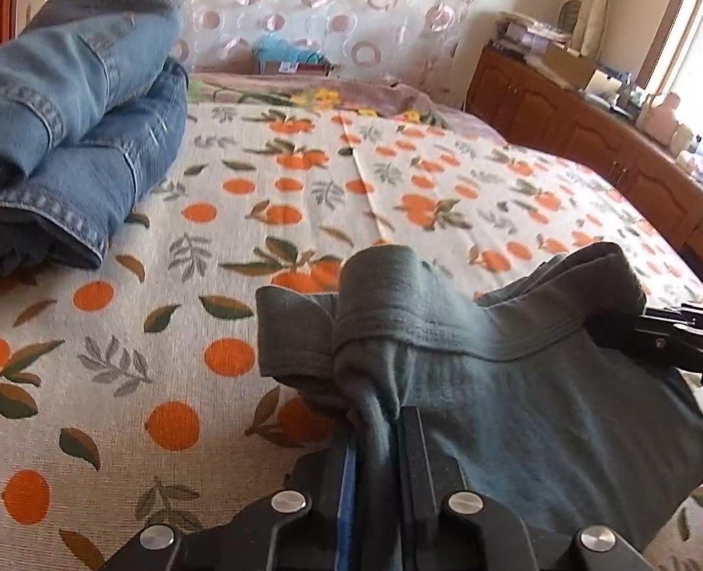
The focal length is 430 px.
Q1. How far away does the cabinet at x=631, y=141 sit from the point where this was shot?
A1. roughly 4.1 feet

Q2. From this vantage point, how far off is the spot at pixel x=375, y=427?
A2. roughly 0.3 feet

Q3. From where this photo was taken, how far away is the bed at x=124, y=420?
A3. roughly 0.4 feet

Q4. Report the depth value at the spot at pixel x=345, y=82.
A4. roughly 4.3 feet

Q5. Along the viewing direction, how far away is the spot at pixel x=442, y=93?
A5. roughly 6.8 feet

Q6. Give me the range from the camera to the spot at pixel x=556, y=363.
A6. roughly 0.5 feet

